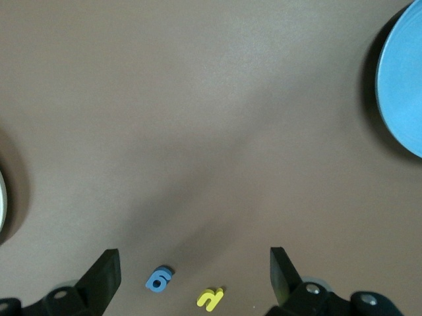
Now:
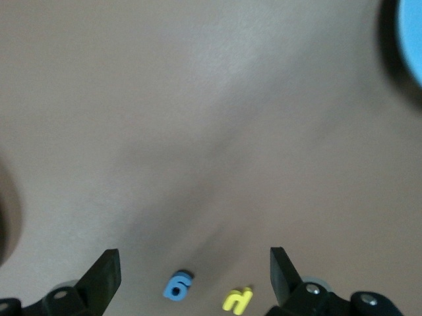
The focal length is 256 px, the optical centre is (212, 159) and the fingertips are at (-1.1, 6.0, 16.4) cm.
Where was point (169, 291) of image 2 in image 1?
[151, 283]
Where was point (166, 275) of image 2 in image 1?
[149, 268]
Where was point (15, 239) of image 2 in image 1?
[20, 220]
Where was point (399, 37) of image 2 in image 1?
[376, 88]
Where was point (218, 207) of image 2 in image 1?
[210, 207]
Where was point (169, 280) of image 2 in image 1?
[152, 273]
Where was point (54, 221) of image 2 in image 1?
[57, 208]
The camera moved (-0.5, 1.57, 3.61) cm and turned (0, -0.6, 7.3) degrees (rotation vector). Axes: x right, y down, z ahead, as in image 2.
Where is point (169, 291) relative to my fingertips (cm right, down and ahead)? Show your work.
Match in image 1: (151, 283)
Lens distortion: small
With the camera's turn undone = (151, 283) rotated by (0, 0.6, -7.3) degrees = (170, 289)
Parallax in y = 289 − 291 = -2 px, too small to triangulate
Depth by eye ≈ 28.6 cm
Right of the camera ≈ -4.8 cm
Down from the camera ≈ 15.0 cm
From the fingertips = (right, down, depth) − fingertips = (-4.8, 15.0, 28.6) − (-1.1, 6.0, 16.4) = (-3.7, 9.0, 12.2) cm
Would the fingertips close on that exact spot? no
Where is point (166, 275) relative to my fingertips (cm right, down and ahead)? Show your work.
Match in image 1: (149, 268)
Lens distortion: small
With the camera's turn undone = (149, 268) rotated by (0, 0.6, -7.3) degrees = (166, 275)
Parallax in x = 166 − 166 = 0 px, too small to triangulate
Depth by eye ≈ 29.1 cm
Right of the camera ≈ -5.3 cm
Down from the camera ≈ 13.4 cm
From the fingertips = (right, down, depth) − fingertips = (-5.3, 13.4, 29.1) − (-1.1, 6.0, 16.4) = (-4.2, 7.4, 12.7) cm
Would the fingertips close on that exact spot? no
